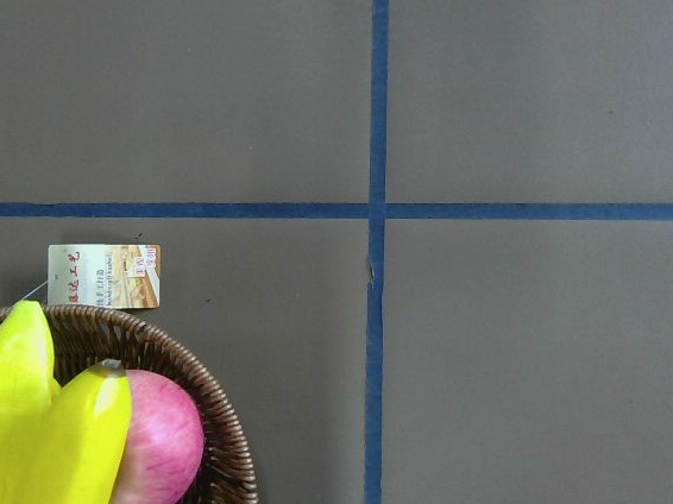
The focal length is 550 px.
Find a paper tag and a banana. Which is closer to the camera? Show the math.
Paper tag: at (95, 275), depth ≈ 36.0 cm
Banana: at (69, 476), depth ≈ 24.5 cm
Depths: 24.5 < 36.0
Closer: banana
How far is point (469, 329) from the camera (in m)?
0.342
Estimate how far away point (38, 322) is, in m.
0.301
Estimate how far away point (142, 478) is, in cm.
28.1
